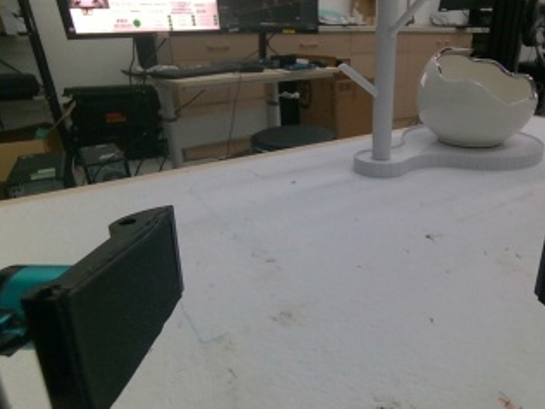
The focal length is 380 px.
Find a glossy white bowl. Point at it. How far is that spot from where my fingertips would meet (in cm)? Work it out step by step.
Where the fingertips would meet: pixel (352, 226), depth ≈ 11.4 cm
Glossy white bowl: pixel (476, 99), depth ≈ 39.4 cm
Forward = object depth − fingertip depth = 39.4 − 11.4 = 28.0 cm
Right of the fingertips ≈ 15.5 cm
Down from the fingertips ≈ -11.6 cm
Total distance = √(forward² + right² + down²) = √(28.0² + 15.5² + (-11.6)²) = 34.0 cm
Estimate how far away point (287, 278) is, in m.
0.229
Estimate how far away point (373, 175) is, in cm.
39.0
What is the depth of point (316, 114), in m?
2.561
